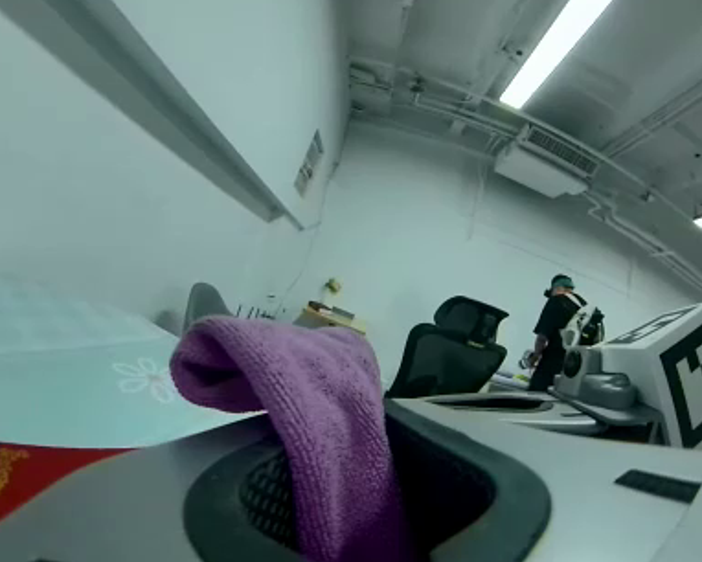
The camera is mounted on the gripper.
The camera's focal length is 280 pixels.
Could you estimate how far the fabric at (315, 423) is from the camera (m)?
0.067 m
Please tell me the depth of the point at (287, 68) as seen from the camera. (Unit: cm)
126.8 cm
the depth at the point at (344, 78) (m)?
2.206 m
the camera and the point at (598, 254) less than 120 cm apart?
no
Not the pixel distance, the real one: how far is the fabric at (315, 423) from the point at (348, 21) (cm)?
264.3 cm
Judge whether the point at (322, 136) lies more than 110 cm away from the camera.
yes
